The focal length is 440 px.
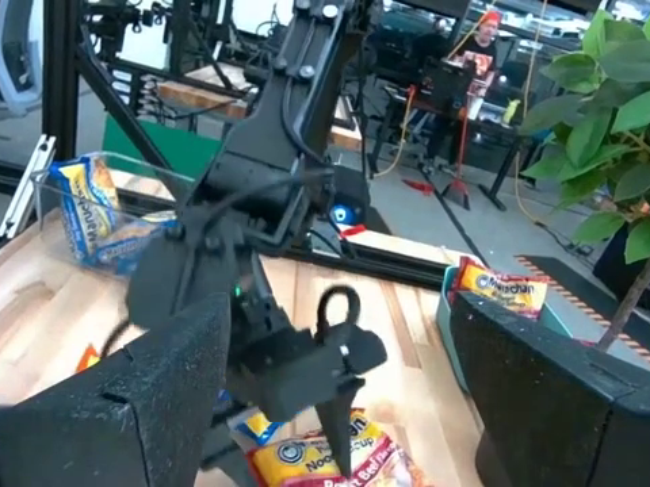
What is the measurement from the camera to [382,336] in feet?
1.944

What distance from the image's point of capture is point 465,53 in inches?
145.47

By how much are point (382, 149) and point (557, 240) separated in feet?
5.792

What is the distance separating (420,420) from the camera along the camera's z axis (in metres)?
0.476

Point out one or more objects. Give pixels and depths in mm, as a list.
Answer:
- red packet (333, 459): 348 mm
- blue-and-yellow packets (96, 215): 515 mm

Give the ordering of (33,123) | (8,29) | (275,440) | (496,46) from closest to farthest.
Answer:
(275,440), (8,29), (33,123), (496,46)

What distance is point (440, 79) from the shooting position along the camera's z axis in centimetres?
372.4

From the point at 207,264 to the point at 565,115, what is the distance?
0.270 m

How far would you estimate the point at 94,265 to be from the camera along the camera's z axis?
0.538m

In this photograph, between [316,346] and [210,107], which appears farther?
[210,107]

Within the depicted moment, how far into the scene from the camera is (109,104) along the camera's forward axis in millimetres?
584

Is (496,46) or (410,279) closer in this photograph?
(410,279)

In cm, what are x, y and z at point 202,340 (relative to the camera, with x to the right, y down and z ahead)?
(-2.3, 1.8, 8.4)

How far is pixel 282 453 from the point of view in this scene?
1.146ft

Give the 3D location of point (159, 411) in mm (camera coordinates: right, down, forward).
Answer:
(-25, 25, 66)

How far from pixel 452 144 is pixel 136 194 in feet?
12.554

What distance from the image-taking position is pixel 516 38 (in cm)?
385.4
